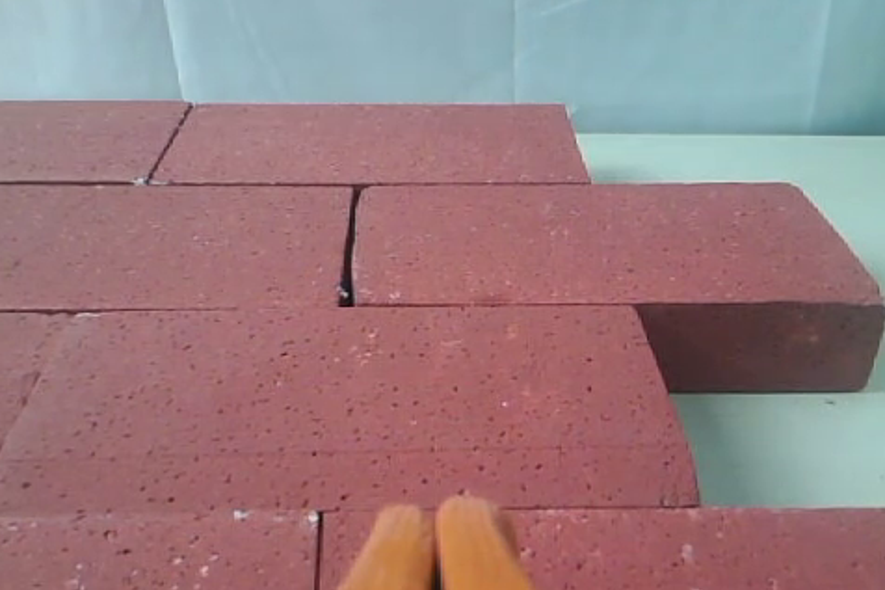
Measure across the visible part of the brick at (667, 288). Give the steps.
Physical size ~ 22.9 cm
Endpoints: (356, 288), (878, 288)
Size in pixels = 878 - 356 = 522 px
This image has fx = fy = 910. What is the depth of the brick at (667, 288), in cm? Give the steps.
Distance = focal length * physical size / size in pixels = 910 * 22.9 / 522 = 39.9 cm
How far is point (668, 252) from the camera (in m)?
0.429
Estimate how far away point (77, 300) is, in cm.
39.3
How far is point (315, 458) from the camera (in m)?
0.312
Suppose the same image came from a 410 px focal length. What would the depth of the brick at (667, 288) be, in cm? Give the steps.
Distance = focal length * physical size / size in pixels = 410 * 22.9 / 522 = 18.0 cm
